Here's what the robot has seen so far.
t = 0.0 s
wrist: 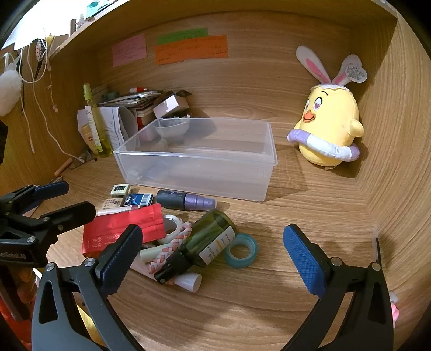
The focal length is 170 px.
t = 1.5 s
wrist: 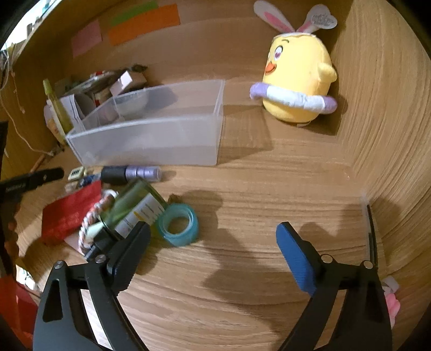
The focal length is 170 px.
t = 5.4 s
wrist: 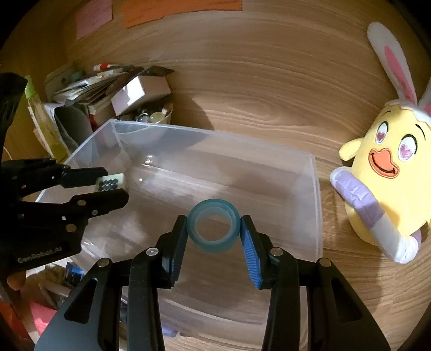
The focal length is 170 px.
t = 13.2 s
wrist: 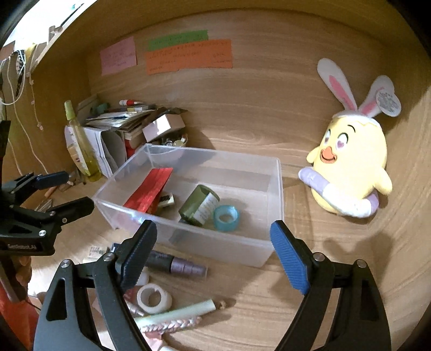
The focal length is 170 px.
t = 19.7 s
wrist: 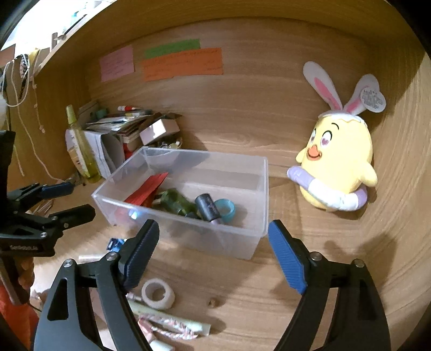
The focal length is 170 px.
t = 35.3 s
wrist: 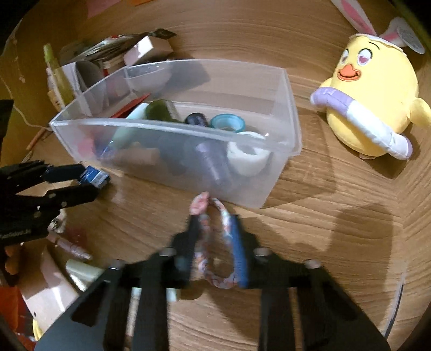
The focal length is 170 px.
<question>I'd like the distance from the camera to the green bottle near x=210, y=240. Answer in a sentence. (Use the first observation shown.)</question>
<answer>The depth of the green bottle near x=210, y=240 is 5.7in.</answer>
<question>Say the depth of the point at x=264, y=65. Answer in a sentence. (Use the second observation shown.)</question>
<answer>The camera sees the point at x=264, y=65 at a depth of 12.1in.</answer>
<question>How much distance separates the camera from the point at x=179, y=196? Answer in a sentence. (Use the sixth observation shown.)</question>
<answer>The point at x=179, y=196 sits 5.8in from the camera.</answer>
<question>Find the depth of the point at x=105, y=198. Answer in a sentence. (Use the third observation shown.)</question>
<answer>Looking through the camera, the point at x=105, y=198 is about 4.4in away.</answer>
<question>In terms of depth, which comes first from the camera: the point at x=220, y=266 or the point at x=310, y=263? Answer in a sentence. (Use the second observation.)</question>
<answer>Of the point at x=220, y=266 and the point at x=310, y=263, the shallower in depth is the point at x=310, y=263.</answer>
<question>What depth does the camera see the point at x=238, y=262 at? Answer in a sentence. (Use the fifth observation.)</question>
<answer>The point at x=238, y=262 sits 8.2in from the camera.</answer>
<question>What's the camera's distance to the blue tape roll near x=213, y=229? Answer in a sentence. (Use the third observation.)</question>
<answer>The camera depth at the blue tape roll near x=213, y=229 is 6.8in.</answer>
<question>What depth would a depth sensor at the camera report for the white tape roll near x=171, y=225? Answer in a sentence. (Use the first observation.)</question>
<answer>The range from the camera to the white tape roll near x=171, y=225 is 7.9in.</answer>
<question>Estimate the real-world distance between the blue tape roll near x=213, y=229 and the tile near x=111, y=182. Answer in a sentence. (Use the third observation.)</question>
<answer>The estimated distance from the tile near x=111, y=182 to the blue tape roll near x=213, y=229 is 4.5in.</answer>
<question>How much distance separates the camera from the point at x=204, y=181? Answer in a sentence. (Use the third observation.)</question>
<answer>The distance from the camera to the point at x=204, y=181 is 8.5in.</answer>
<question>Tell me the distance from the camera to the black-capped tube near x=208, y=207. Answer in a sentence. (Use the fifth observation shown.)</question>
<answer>From the look of it, the black-capped tube near x=208, y=207 is 9.5in from the camera.</answer>
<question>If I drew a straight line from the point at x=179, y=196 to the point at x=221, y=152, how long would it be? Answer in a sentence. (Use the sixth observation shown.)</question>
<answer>A string stretched from the point at x=179, y=196 to the point at x=221, y=152 would measure 2.8in.</answer>
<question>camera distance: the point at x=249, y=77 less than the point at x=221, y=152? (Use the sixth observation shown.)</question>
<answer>nope</answer>
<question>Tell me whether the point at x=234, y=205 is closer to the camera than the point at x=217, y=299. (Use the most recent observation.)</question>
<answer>nope</answer>
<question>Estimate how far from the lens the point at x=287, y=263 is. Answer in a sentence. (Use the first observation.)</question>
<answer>From the look of it, the point at x=287, y=263 is 6.5in from the camera.</answer>
